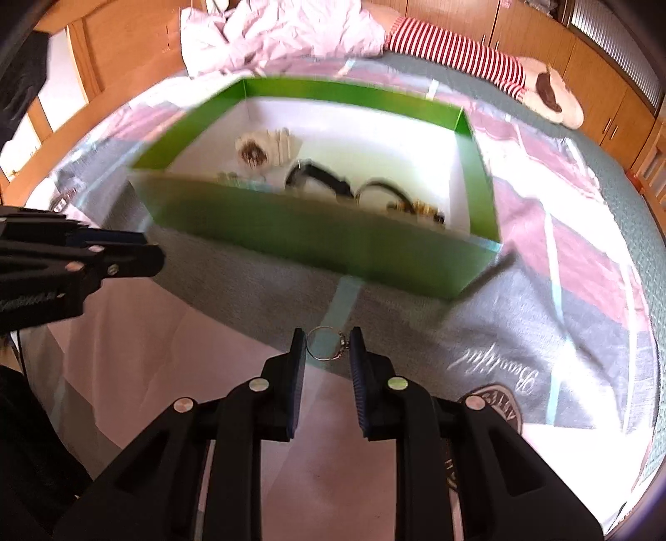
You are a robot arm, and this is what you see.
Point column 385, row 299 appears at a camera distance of 0.17 meters.
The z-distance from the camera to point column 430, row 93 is 0.40 meters.
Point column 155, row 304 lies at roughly 0.17 meters from the camera.
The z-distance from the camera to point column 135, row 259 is 0.11 meters.
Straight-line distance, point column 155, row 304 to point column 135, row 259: 0.08 meters.
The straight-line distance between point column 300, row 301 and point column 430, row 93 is 0.50 meters.
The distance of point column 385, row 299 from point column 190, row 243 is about 0.17 meters.
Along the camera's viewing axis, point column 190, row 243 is 0.20 meters out.
